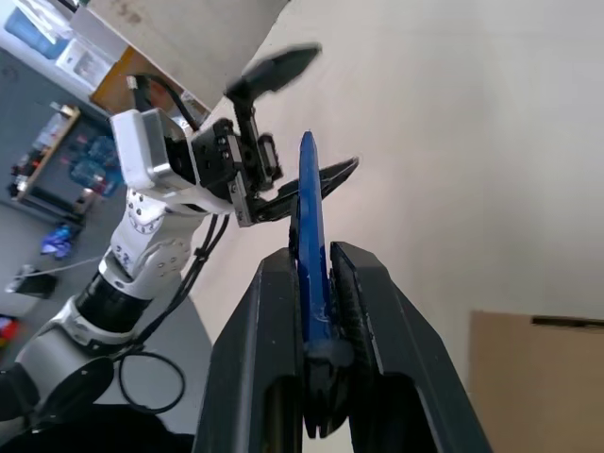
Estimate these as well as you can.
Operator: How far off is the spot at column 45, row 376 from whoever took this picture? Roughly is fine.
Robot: around 31cm
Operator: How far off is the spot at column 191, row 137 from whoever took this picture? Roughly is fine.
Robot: around 24cm
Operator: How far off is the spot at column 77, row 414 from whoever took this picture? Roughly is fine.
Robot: around 33cm
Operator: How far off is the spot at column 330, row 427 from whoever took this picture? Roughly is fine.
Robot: around 6cm
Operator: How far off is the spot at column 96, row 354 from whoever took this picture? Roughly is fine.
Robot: around 32cm
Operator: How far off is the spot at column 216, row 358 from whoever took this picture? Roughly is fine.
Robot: around 6cm
